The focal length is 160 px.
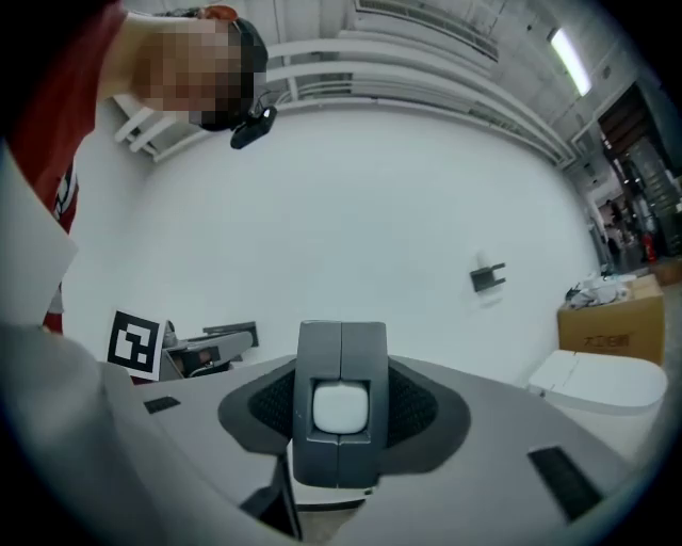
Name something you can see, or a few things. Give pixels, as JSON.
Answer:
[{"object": "cardboard box", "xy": [613, 319]}]

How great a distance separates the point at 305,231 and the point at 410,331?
0.584 metres

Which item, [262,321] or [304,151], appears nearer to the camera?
[262,321]

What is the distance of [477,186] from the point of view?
78.2 cm

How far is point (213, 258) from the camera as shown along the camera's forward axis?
0.611 m

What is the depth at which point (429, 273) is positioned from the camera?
0.638m

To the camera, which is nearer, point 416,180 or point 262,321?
point 262,321

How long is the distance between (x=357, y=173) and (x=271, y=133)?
0.655 meters

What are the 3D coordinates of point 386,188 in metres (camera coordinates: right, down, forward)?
(0.209, -0.426, 0.720)

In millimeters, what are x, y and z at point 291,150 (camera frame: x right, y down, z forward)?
(-291, -694, 746)

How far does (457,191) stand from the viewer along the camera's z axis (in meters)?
0.754

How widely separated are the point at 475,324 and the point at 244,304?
1.000 m

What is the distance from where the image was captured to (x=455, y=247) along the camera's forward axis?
67.2 centimetres

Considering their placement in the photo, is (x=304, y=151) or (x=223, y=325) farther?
(x=304, y=151)

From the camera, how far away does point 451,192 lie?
74.7cm

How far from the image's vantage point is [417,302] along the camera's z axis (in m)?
0.610

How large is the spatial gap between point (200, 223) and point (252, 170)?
1.269 feet

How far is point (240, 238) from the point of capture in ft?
2.073
